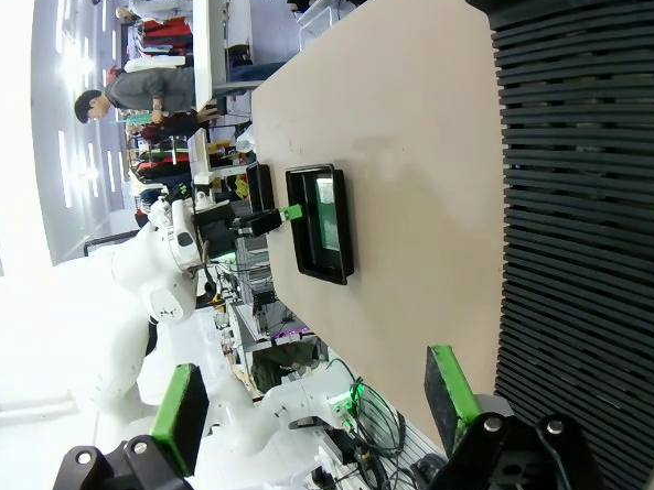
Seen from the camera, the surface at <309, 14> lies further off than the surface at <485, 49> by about 1.718 m.
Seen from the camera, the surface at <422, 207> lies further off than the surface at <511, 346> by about 0.124 m.
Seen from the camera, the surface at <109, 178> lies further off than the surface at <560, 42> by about 6.510 m.
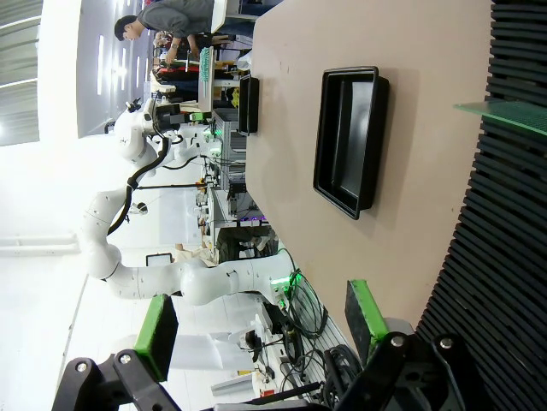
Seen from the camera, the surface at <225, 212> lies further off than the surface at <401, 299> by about 2.927 m.
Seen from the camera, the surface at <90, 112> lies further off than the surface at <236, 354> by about 2.760 m.
